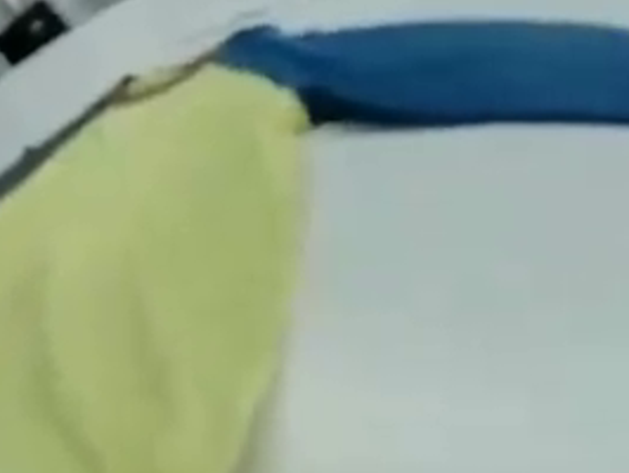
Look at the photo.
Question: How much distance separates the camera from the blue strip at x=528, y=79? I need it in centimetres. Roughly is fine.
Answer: 24 cm

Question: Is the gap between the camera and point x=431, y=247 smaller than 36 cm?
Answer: Yes

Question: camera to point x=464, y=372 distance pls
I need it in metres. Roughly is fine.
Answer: 0.14 m

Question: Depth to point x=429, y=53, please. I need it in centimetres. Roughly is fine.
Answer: 29 cm

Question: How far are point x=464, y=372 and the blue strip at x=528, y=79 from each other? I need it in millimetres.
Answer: 170 mm

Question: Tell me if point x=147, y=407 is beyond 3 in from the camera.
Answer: Yes

